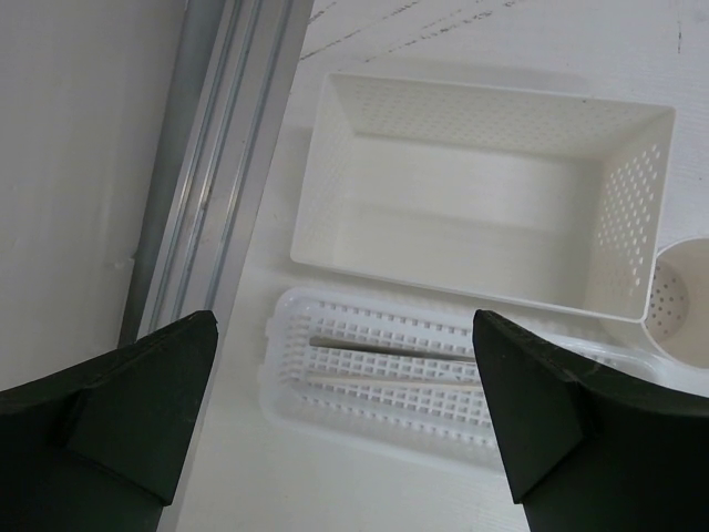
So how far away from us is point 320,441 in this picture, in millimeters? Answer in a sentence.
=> The camera sees point 320,441 at a depth of 352 millimeters.
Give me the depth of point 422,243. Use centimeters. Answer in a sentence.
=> The estimated depth of point 422,243 from the camera is 34.3 centimeters.
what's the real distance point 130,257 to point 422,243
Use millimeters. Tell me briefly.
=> Straight-line distance, point 130,257 to point 422,243: 298 millimeters.
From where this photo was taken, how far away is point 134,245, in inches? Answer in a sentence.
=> From the viewpoint of this photo, point 134,245 is 17.3 inches away.
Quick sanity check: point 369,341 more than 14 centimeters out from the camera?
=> yes
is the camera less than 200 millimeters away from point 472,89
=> no
